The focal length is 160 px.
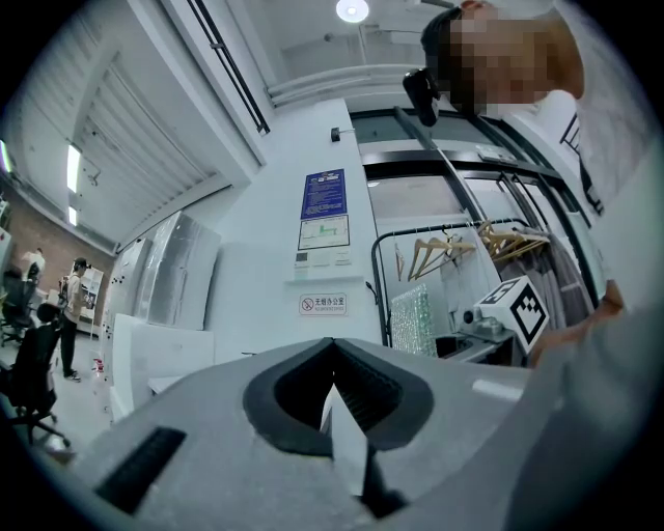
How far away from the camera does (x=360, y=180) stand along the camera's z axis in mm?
1024

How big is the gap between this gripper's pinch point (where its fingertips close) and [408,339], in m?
0.090

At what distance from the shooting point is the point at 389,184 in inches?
59.73

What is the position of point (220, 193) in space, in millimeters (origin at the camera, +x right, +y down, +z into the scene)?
(-1264, -782, 1453)

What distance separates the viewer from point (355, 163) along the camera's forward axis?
3.660 feet

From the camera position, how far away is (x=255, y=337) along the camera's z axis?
774 mm

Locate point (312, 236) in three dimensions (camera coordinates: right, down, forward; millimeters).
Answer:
(-119, -152, 903)

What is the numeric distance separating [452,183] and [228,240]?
217.9 centimetres

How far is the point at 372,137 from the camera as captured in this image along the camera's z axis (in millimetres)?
2851

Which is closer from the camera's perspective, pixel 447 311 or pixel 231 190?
pixel 447 311

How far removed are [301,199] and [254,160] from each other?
935mm

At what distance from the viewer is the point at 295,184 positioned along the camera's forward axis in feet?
3.814

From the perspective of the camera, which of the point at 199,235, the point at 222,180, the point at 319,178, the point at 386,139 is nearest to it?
the point at 199,235

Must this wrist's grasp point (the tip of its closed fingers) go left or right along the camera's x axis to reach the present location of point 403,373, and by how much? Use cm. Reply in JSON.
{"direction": "right", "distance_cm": 2.4}

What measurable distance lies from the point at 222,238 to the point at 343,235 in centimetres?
101.3

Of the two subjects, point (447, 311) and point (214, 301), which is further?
point (214, 301)

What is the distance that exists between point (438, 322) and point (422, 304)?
0.875 metres

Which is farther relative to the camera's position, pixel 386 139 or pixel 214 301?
pixel 386 139

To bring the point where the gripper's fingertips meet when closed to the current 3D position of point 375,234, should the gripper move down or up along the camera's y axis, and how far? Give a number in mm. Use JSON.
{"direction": "up", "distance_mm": 207}

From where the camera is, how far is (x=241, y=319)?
32.60 inches

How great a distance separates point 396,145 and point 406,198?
1.740 m

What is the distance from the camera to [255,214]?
3.740ft

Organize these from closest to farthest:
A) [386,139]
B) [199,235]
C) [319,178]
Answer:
1. [199,235]
2. [319,178]
3. [386,139]

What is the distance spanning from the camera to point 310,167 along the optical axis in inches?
47.76

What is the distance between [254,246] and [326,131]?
1536 millimetres

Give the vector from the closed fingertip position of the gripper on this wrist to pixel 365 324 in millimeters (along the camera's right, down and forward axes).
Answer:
(145, 235, 589)

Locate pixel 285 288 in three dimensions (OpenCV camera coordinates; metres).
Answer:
(-0.265, 0.146, 0.852)
